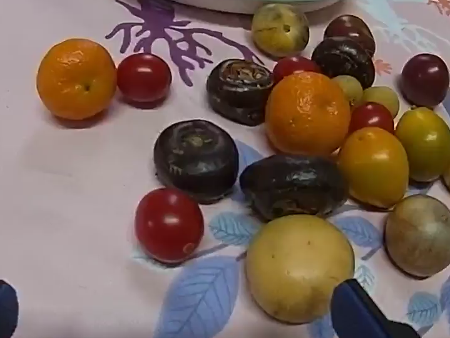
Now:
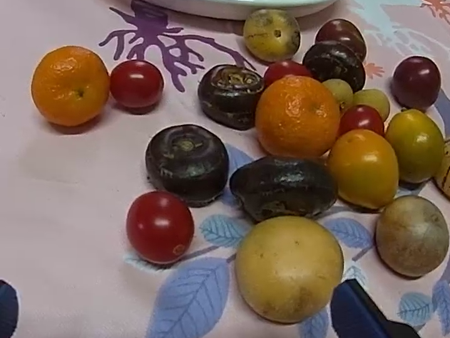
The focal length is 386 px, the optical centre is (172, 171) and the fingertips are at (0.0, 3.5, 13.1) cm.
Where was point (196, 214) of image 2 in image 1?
[205, 211]
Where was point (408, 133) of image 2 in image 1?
[418, 132]
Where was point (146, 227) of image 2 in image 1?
[155, 225]
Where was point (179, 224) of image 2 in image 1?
[189, 222]
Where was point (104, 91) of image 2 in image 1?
[111, 85]
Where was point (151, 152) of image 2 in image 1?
[160, 147]
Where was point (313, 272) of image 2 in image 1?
[324, 272]
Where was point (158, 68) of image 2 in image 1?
[165, 61]
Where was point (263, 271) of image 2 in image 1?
[274, 271]
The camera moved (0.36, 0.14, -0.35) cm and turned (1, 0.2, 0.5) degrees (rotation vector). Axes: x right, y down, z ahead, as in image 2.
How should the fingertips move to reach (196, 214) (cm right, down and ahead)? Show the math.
Same point in image 1: (205, 211)
Lens distortion: small
Corrected for the turn = (205, 211) rotated by (-1, -0.2, -0.5) degrees = (204, 218)
Disparity in x = 204 - 196 = 8 px, too small to triangulate
Estimated depth ≈ 18.7 cm
Right of the camera = (x - centre x) × depth / focal length = (196 - 172) × 18.7 / 386 = 1.2 cm
Down from the camera = (y - centre y) × depth / focal length = (214 - 171) × 18.7 / 386 = 2.1 cm
From the fingertips = (right, down, depth) - fingertips = (1.2, 2.1, 18.7) - (0.0, 3.5, 13.1) = (1.2, -1.4, 5.6) cm
Between the fingers? no
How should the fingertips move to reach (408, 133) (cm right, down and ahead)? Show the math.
Same point in image 1: (418, 132)
Lens distortion: too large to triangulate
Estimated depth ≈ 18.6 cm
Right of the camera ≈ 13.2 cm
Down from the camera ≈ -2.1 cm
From the fingertips = (right, down, depth) - fingertips = (13.2, -2.1, 18.6) - (0.0, 3.5, 13.1) = (13.2, -5.6, 5.5) cm
Between the fingers? no
